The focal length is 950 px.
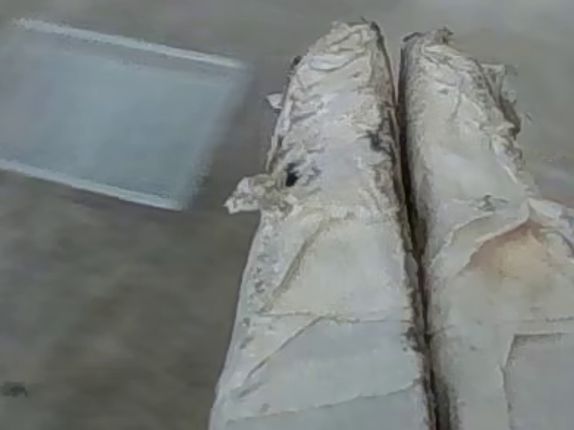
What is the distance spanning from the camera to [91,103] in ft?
3.148

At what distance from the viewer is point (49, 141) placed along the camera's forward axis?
93.8 centimetres

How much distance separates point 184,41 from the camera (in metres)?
0.996

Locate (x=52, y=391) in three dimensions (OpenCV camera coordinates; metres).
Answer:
(-0.194, 0.143, 0.796)

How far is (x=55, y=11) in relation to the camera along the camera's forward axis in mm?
1038

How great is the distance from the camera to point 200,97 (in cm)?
94.8

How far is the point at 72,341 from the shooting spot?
2.688 feet

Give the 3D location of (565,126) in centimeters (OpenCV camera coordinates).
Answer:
(26.6, -8.5, 89.3)

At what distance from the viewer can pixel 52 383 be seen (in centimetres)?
80.0

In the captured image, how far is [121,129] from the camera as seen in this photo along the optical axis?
3.073 ft

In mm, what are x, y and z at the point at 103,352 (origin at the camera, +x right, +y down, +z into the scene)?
(-155, 114, 810)

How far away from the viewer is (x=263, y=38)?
98.9 cm
